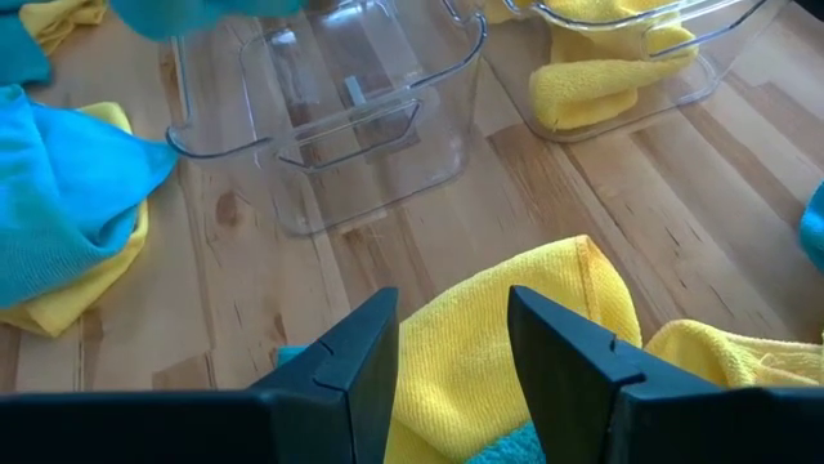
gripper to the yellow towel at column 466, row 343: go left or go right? right
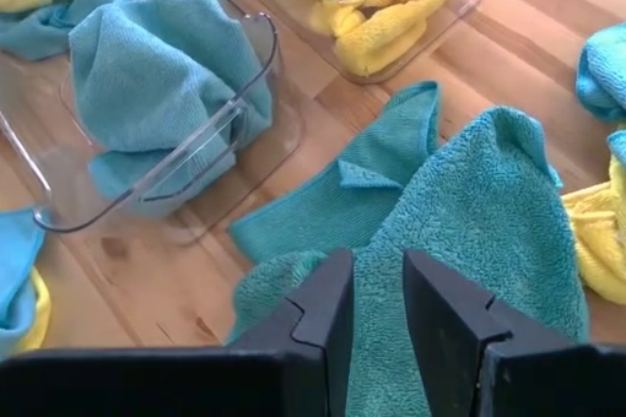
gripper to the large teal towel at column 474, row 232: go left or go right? right
